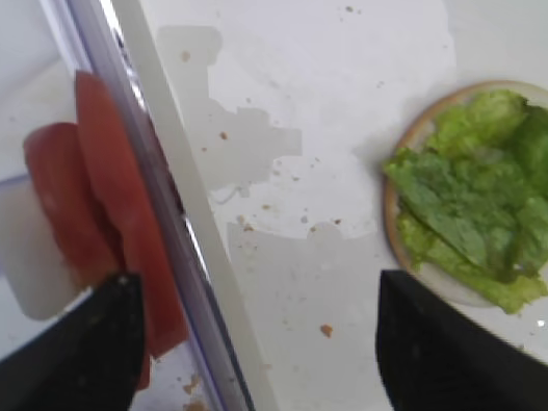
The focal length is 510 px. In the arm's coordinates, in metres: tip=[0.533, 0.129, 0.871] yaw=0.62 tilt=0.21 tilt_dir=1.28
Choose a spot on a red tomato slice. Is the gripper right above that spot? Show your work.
Red tomato slice: at (116, 182)
Where the gripper would land: (222, 205)
Offset right in the image ≈ -0.035 m
Offset up in the image ≈ 0.025 m
Image right, in the arm's axes = (cos(yaw), sin(yaw)) = (cos(0.62), sin(0.62)) = (0.814, 0.581)
Image up, in the arm's axes = (-sin(yaw), cos(yaw)) = (-0.581, 0.814)
Move = offset right × image right + offset up × image up = -0.035 × (0.814, 0.581) + 0.025 × (-0.581, 0.814) = (-0.043, 0.000) m
Goal = tip + move = (0.533, 0.129) + (-0.043, 0.000) = (0.490, 0.129) m
Length of the move = √((-0.043)² + 0.000²) = 0.043 m
Lined up (within 0.02 m)? 0.043 ≥ 0.02, so no
